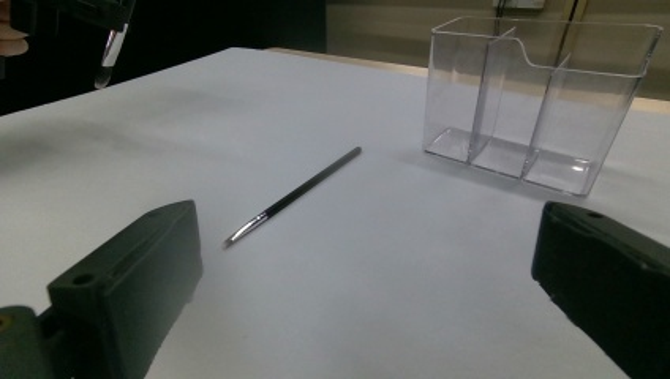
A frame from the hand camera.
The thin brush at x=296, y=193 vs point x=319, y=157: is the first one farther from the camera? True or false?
false
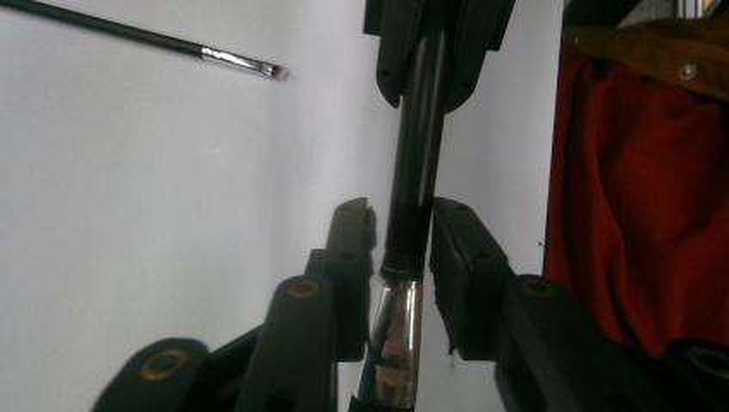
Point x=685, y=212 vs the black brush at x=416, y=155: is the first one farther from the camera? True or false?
true
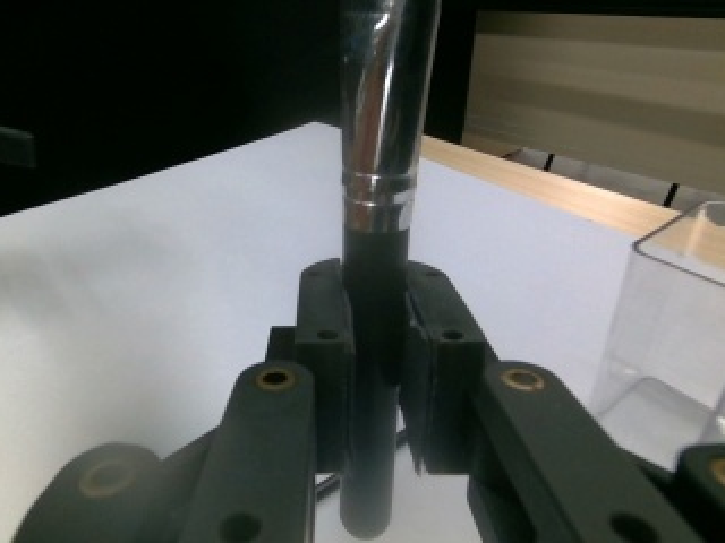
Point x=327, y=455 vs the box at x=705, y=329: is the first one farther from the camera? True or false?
false
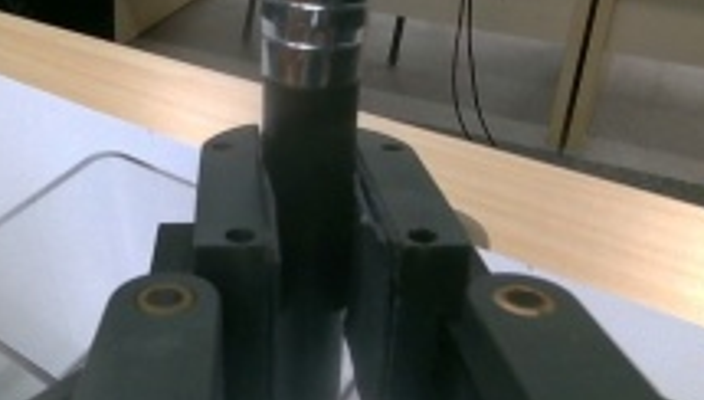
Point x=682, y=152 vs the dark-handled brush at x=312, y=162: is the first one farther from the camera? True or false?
true
